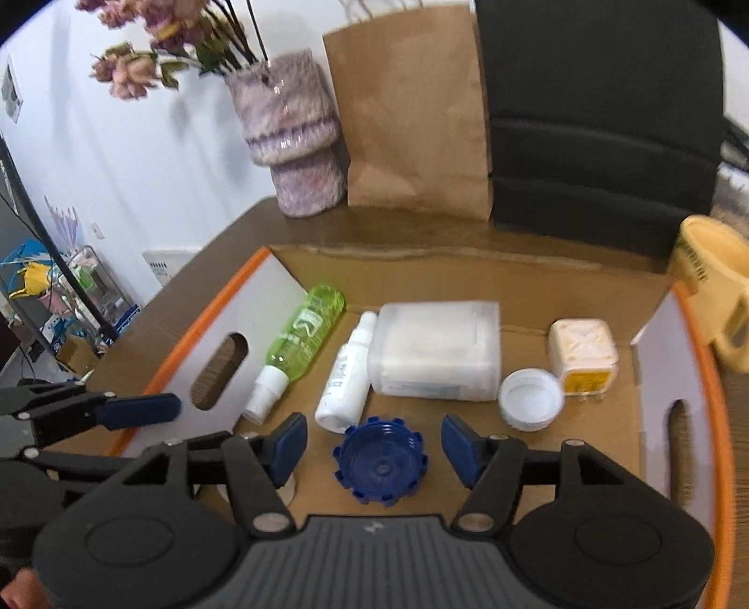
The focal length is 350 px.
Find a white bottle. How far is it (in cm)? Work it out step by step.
Pixel: (347, 375)
Endpoints: (333, 364), (369, 377)
Span in the image = √((369 - 333)² + (377 - 364)²) = 38 px
Physical span ≈ 2.7 cm
Distance = focal length × physical span / span in the image = 350 × 2.7 / 38 = 24.9 cm
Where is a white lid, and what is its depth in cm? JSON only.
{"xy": [532, 398], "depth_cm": 20.3}
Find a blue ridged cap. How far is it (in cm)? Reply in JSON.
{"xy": [380, 462], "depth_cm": 19.9}
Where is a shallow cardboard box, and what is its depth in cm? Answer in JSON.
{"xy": [468, 277], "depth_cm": 24.3}
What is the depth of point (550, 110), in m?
0.249
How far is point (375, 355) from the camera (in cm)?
23.0
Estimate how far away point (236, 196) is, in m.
0.672
